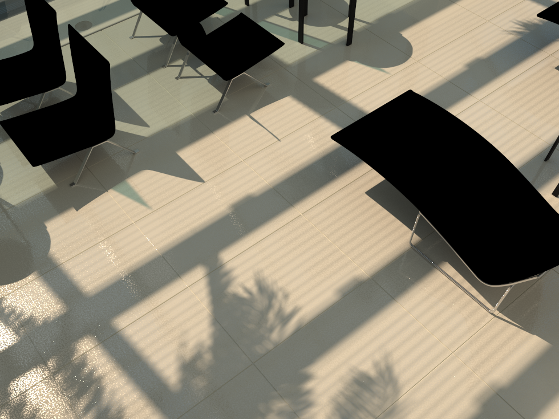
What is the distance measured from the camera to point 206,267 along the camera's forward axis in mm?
3880

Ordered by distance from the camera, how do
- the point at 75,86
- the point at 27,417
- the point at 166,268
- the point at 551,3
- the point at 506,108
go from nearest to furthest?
the point at 27,417 → the point at 166,268 → the point at 506,108 → the point at 75,86 → the point at 551,3

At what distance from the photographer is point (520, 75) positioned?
5.38 m

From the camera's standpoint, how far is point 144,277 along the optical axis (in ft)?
12.5

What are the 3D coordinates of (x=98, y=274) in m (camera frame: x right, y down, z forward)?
(-1.41, 0.50, 3.85)

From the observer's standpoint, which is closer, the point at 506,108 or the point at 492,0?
the point at 506,108

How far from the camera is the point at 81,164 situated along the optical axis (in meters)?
4.45

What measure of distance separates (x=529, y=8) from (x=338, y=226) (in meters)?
3.93

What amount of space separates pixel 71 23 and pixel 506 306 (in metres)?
5.21

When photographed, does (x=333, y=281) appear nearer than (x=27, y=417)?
No

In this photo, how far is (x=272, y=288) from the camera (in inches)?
147

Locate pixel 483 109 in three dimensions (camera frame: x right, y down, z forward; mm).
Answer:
(1968, -943, 5053)

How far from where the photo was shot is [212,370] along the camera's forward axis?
3.30m

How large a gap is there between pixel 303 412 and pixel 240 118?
295 centimetres

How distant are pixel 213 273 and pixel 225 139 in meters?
1.51

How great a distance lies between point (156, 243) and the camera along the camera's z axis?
404cm

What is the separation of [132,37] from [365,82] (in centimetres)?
263

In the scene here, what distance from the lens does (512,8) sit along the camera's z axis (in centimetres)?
618

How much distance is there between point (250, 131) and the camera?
4901 millimetres

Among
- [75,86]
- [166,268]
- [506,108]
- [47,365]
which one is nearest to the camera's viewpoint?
[47,365]

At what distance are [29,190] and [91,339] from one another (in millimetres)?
1675

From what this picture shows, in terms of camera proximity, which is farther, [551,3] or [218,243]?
[551,3]

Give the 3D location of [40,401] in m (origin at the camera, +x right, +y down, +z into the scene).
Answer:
(-1.61, 1.28, 3.17)
